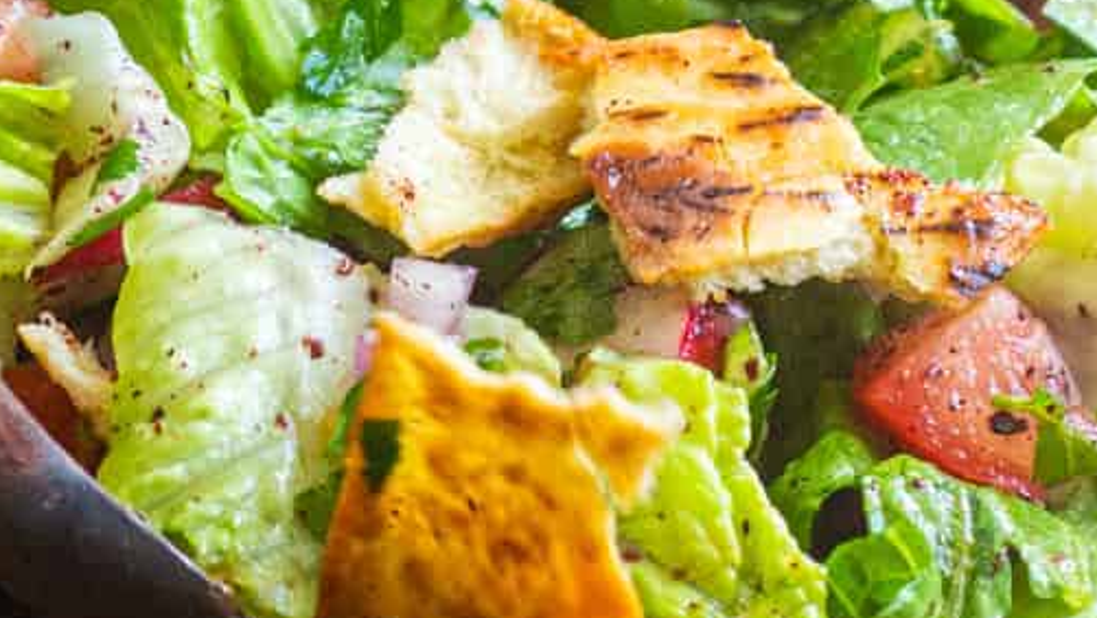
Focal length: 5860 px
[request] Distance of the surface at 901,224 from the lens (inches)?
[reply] 25.2 inches
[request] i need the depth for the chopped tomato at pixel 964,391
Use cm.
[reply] 65.4 centimetres
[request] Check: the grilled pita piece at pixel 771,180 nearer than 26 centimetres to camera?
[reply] no
